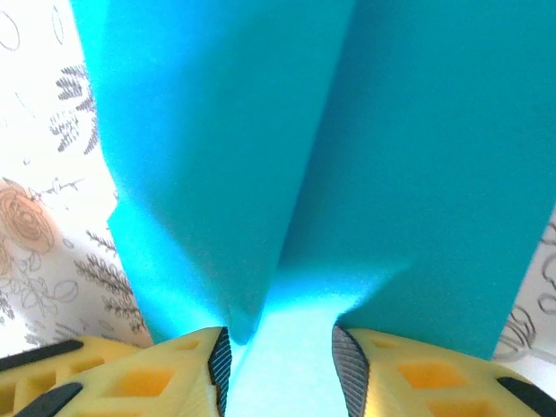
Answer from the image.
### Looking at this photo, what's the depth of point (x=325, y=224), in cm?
7.8

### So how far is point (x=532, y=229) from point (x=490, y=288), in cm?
1.5

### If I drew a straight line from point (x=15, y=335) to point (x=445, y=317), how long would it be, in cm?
19.9

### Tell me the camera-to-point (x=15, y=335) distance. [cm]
17.6

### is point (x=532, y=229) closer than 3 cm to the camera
No

